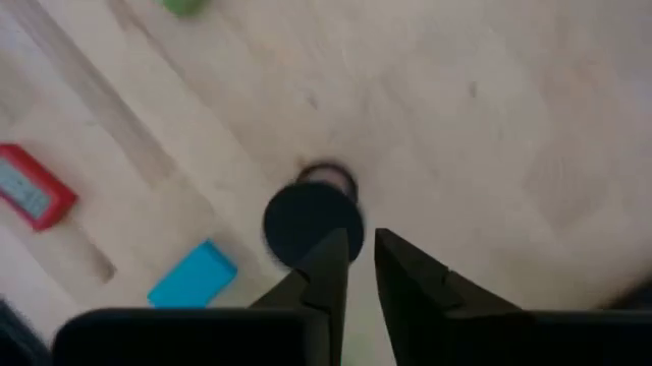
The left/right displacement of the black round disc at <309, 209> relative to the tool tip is 2 centimeters to the left.
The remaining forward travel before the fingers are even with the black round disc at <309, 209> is 4 centimeters.
